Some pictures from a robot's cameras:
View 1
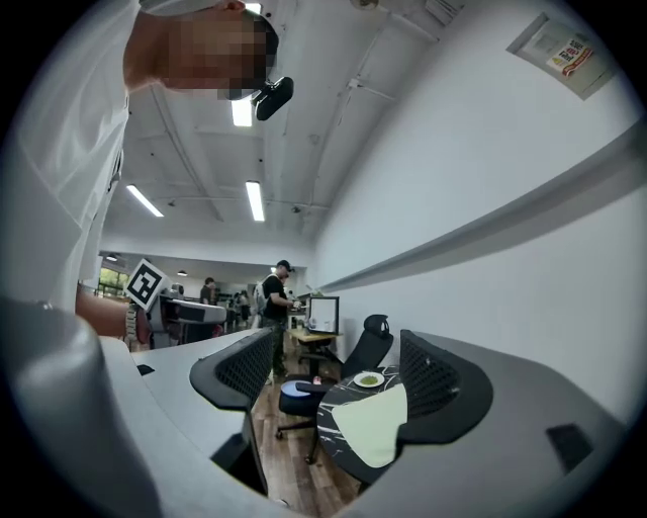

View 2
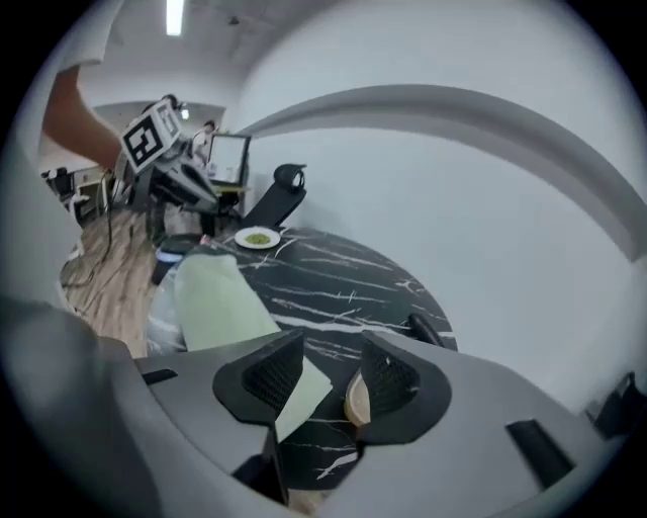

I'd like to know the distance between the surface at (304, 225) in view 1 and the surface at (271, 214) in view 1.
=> 90 centimeters
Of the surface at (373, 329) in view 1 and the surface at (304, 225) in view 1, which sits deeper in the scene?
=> the surface at (304, 225) in view 1
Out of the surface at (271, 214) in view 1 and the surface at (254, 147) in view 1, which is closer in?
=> the surface at (254, 147) in view 1
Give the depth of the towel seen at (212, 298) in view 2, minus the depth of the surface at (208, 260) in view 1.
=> -320 centimeters
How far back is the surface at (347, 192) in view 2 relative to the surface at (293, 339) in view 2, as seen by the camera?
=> 78 centimeters
